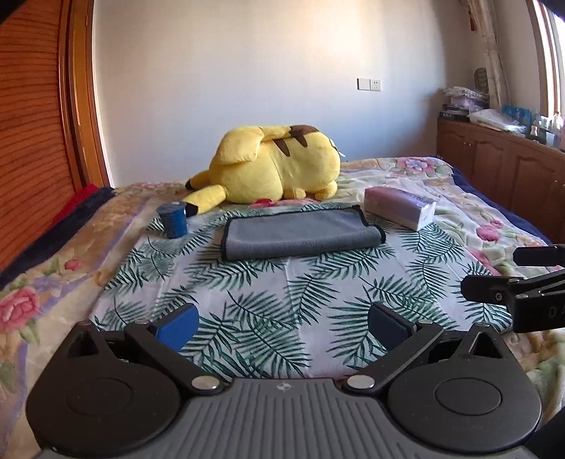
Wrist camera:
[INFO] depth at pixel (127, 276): 0.41 m.
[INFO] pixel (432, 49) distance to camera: 1.33 m.
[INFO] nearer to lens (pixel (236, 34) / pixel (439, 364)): Pixel (439, 364).
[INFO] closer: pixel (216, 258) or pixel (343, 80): Pixel (216, 258).
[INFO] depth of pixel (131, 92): 1.37 m.
